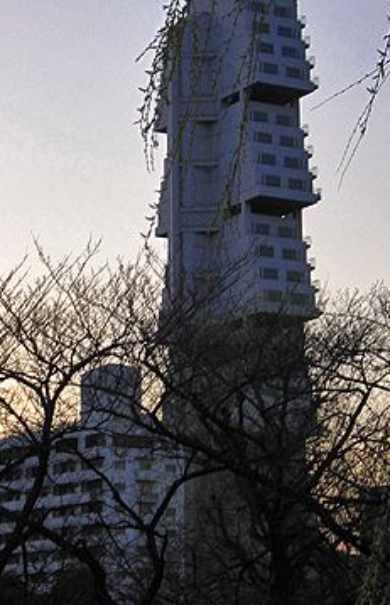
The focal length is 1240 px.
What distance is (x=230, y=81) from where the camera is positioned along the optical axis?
1866 mm

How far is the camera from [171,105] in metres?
1.72

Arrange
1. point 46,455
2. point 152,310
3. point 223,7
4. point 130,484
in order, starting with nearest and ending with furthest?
point 223,7 → point 46,455 → point 152,310 → point 130,484

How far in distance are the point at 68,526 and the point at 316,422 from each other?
384 centimetres

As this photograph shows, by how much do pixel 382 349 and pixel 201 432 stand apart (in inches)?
111

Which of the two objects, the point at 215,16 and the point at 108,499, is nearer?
the point at 215,16

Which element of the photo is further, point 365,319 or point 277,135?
point 277,135

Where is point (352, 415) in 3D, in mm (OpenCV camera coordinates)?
(1660, 1197, 13226)

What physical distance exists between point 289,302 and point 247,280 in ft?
8.13

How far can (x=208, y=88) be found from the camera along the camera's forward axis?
5.97ft

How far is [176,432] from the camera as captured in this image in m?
12.9

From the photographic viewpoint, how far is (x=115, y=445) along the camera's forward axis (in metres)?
14.4

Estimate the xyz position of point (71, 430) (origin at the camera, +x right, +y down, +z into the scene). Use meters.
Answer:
(-1.29, 1.35, 13.01)

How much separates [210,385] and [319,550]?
2230 mm

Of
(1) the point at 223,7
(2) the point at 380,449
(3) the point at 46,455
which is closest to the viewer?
(1) the point at 223,7

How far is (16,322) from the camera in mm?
13459

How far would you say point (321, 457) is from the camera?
12.8 meters

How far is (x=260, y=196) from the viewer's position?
2402 inches

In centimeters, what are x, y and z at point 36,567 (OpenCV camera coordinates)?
(-210, 351, 1641)

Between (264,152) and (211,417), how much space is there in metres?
50.5

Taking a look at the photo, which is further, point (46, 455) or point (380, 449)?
point (46, 455)

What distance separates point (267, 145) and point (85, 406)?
49102 mm

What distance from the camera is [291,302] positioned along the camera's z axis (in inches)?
723
